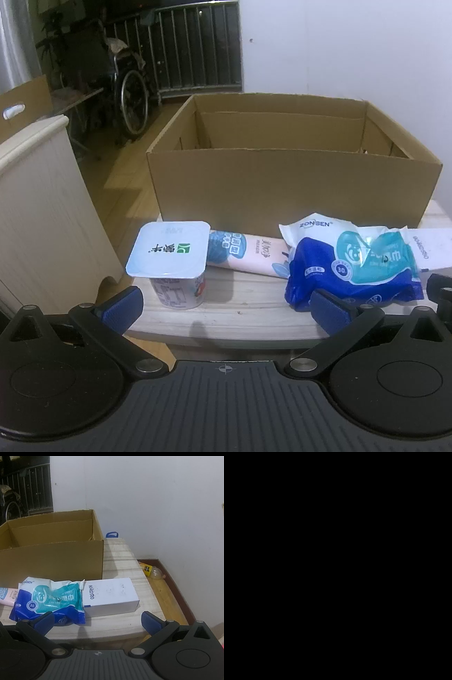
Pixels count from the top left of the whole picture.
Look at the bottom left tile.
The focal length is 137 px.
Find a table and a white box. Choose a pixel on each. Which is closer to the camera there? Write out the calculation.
Table: pixel (126, 565), depth ≈ 34.2 cm
White box: pixel (110, 598), depth ≈ 22.9 cm
Compare the depths: 22.9 < 34.2
Answer: white box
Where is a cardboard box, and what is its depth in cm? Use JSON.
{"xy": [39, 561], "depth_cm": 23.1}
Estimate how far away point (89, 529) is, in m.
0.40
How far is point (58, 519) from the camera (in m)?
0.38
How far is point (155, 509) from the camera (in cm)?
78.2
